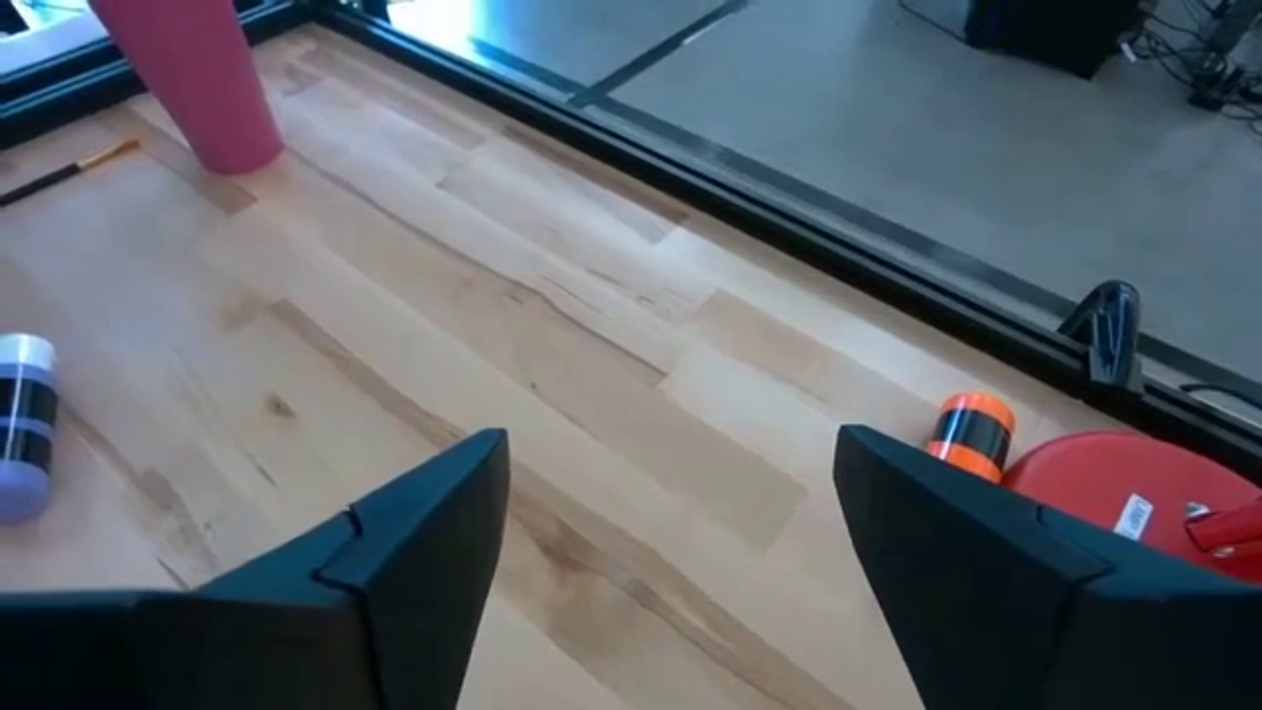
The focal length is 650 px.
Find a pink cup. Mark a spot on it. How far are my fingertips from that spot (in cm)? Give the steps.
Where the fingertips would meet: at (690, 458), depth ≈ 10.9 cm
Pink cup: at (178, 36), depth ≈ 38.9 cm
Forward = object depth − fingertip depth = 38.9 − 10.9 = 28.0 cm
Right of the fingertips ≈ -28.6 cm
Down from the fingertips ≈ -21.0 cm
Straight-line distance = √(forward² + right² + down²) = √(28.0² + (-28.6)² + (-21.0)²) = 45.2 cm
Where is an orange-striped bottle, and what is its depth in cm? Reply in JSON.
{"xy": [975, 430], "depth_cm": 30.3}
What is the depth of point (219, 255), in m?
0.417
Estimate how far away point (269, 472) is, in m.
0.322
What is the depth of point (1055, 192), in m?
1.793
